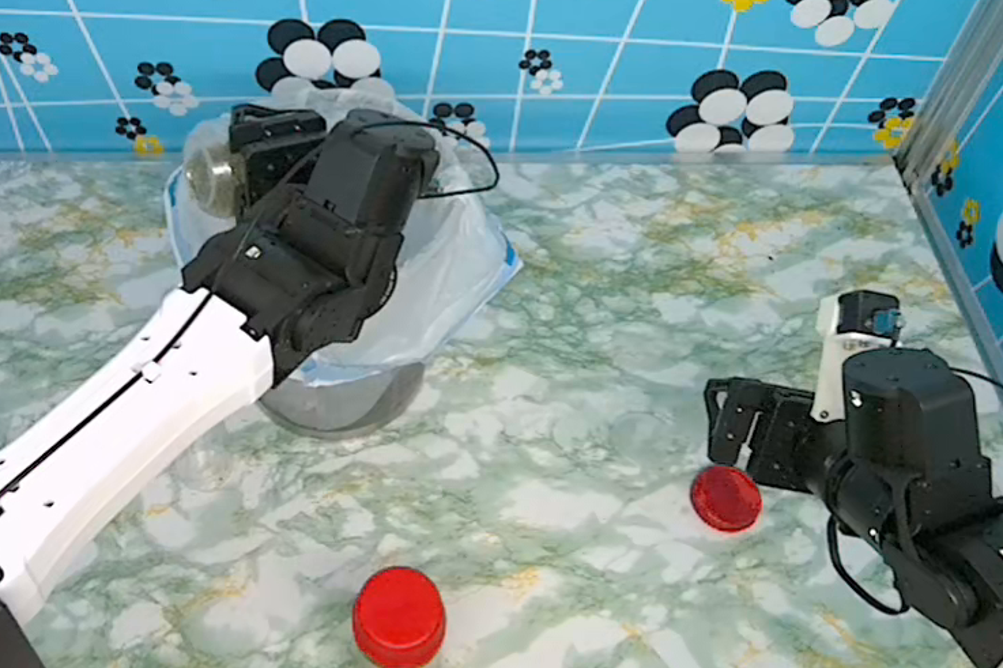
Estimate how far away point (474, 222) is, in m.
0.844
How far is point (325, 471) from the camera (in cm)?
96.8
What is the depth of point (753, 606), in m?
0.883
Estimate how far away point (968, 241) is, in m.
1.170
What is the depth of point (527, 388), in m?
1.031
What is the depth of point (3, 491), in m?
0.458
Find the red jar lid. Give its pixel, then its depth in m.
(730, 501), 0.929 m
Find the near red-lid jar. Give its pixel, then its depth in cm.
(399, 616), 75.3 cm
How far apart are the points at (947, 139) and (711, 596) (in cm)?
66.3
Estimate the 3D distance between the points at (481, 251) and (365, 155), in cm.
31.4
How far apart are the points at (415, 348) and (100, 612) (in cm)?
36.5
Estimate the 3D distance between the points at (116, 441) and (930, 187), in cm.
113.5
